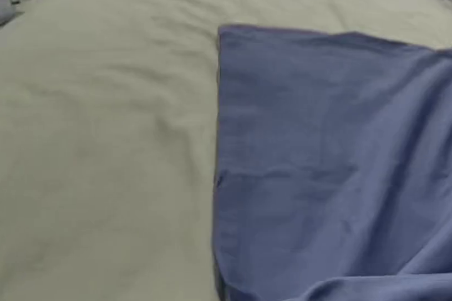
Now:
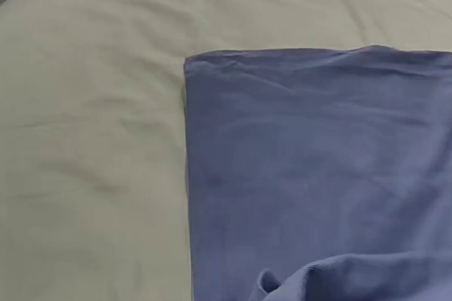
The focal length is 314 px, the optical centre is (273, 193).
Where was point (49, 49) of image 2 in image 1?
[106, 15]
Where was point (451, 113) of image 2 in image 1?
[408, 71]
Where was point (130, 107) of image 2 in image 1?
[177, 45]
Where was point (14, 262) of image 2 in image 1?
[73, 112]
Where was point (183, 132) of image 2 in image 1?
[216, 58]
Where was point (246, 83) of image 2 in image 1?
[261, 40]
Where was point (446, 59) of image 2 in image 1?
[409, 47]
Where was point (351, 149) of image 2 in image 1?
[333, 77]
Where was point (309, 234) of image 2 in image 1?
[301, 106]
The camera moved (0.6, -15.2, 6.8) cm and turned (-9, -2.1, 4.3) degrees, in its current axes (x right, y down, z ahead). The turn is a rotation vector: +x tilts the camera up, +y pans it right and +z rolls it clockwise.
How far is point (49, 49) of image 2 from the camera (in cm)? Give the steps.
In image 1: (106, 15)
Lens distortion: too large to triangulate
Estimated depth ≈ 32.4 cm
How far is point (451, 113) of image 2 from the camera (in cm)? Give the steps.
In image 1: (408, 71)
Lens distortion: too large to triangulate
Estimated depth ≈ 26.5 cm
